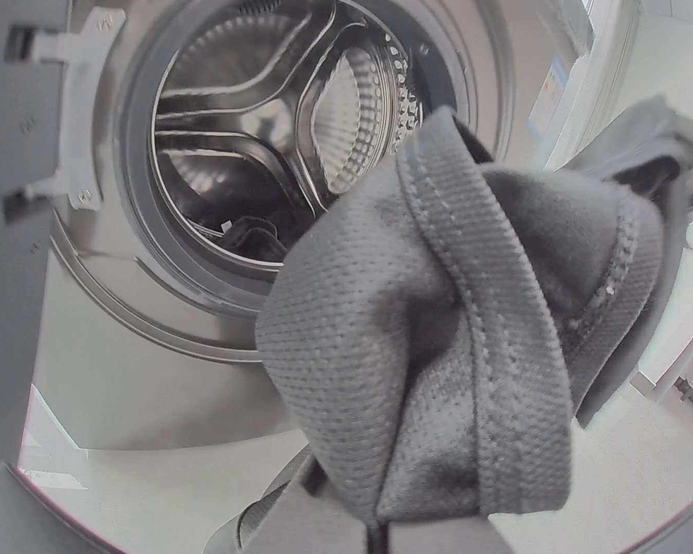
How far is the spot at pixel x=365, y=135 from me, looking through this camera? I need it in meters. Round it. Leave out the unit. 0.51
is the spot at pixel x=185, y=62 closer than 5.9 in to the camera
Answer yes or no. no
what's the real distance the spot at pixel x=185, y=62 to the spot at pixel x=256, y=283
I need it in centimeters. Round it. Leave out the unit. 36
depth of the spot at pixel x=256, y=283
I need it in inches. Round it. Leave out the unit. 11
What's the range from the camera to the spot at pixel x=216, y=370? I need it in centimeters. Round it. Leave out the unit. 28
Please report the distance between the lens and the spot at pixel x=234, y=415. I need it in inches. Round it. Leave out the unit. 14
